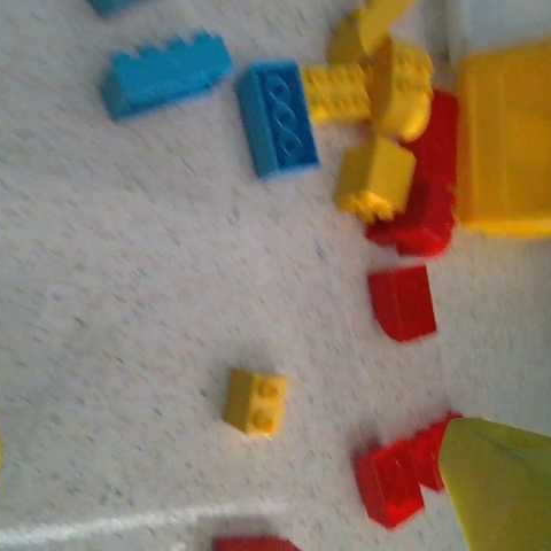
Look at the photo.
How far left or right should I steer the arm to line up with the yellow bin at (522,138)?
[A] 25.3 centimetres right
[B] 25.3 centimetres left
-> A
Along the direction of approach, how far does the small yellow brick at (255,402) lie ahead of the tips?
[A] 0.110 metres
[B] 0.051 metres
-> A
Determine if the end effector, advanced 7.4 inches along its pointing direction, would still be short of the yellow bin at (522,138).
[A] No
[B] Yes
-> B
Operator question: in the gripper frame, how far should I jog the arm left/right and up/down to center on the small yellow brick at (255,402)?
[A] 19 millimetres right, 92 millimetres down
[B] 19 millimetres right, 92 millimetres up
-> A
